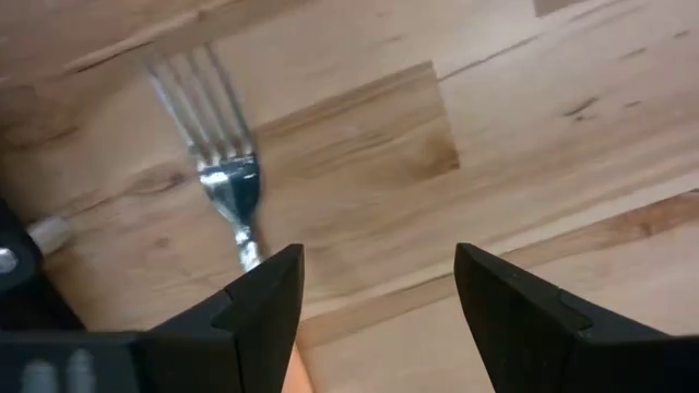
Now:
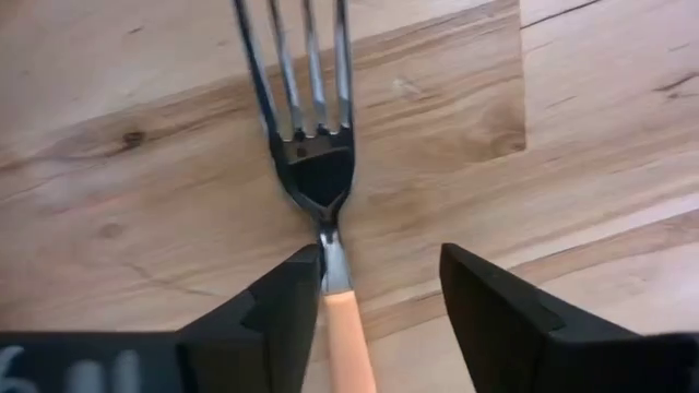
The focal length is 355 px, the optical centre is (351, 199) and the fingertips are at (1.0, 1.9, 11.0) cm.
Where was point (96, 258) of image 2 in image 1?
[154, 262]
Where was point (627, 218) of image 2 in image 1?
[569, 220]
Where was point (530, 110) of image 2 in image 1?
[458, 138]
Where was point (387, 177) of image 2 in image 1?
[351, 195]
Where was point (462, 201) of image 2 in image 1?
[416, 210]
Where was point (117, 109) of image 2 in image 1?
[167, 160]
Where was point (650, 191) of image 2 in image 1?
[582, 196]
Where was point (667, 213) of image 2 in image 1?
[604, 214]
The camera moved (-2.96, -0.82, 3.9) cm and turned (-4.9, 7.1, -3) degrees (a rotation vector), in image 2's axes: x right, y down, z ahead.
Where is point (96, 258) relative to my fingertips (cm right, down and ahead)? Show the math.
In image 1: (154, 262)
Lens distortion: small
Corrected for the turn = (154, 262) rotated by (4.9, -7.1, 3) degrees = (92, 223)
Disparity in y = 223 − 258 = -35 px
Pixels from centre = 223 − 199 = 24 px
Depth = (focal length × move down − pixels from centre × move ahead) ÷ disparity = (355 × (-0.82) − 24 × 3.9) ÷ (-35) = (-291.1 − 93.6) ÷ (-35) = -384.7 ÷ (-35) = 11.0 cm
Right of the camera = (x − centre x) × depth ÷ focal length = (96 − 351) × 11.0 ÷ 355 = -7.9 cm
Down from the camera = (y − centre y) × depth ÷ focal length = (258 − 199) × 11.0 ÷ 355 = 1.8 cm
Offset = (right, down, depth) − fingertips = (-7.9, 1.8, 11.0) − (1.0, 1.9, 11.0) = (-8.9, -0.1, 0.0) cm
Between the fingers? no
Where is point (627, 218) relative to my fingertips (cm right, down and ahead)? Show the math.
In image 1: (569, 220)
Lens distortion: small
Corrected for the turn = (569, 220) rotated by (4.9, -7.1, 3) degrees = (511, 199)
Disparity in x = 511 − 627 = -116 px
Pixels from centre = 511 − 351 = 160 px
Depth = (focal length × move right − pixels from centre × move ahead) ÷ disparity = (355 × (-2.96) − 160 × 3.9) ÷ (-116) = (-1050.8 − 624) ÷ (-116) = -1674.8 ÷ (-116) = 14.4 cm
Right of the camera ≈ 11.4 cm
Down from the camera ≈ 0.8 cm
Offset = (right, down, depth) − fingertips = (11.4, 0.8, 14.4) − (1.0, 1.9, 11.0) = (10.4, -1.1, 3.4) cm
Between the fingers? no
